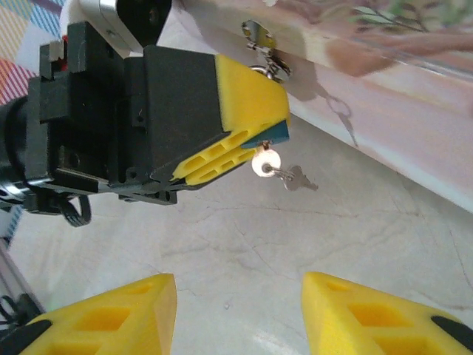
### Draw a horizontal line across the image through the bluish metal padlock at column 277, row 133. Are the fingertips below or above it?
Below

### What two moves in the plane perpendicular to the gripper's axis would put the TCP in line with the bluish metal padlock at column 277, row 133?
1.9 cm to the right, 3.1 cm up

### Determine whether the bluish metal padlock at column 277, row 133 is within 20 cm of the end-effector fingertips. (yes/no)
Yes

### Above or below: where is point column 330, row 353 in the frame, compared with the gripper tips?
Below

